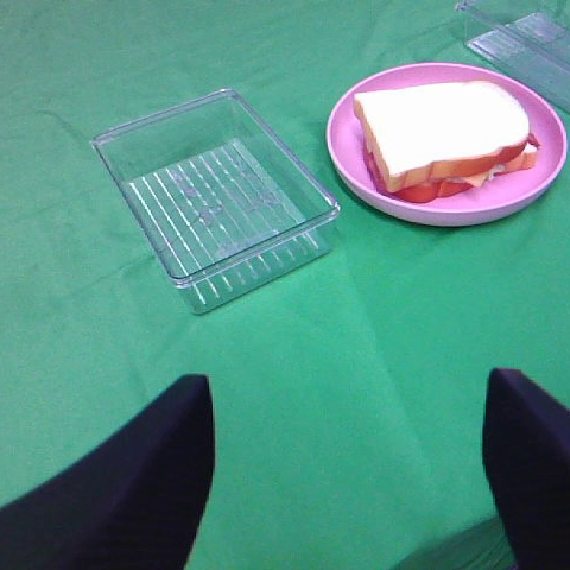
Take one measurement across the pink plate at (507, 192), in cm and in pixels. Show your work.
Real span ≈ 20.7 cm
Edge pixels: (328, 144), (567, 144)
Span in pixels = 567 - 328 = 239 px
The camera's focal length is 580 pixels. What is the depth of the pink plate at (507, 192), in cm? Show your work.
Distance = focal length · real span / span in pixels = 580 · 20.7 / 239 = 50.2 cm
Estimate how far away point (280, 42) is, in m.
0.684
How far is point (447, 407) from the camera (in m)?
0.384
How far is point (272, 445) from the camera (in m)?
0.369
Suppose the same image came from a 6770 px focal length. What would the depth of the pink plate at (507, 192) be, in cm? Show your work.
Distance = focal length · real span / span in pixels = 6770 · 20.7 / 239 = 586.4 cm
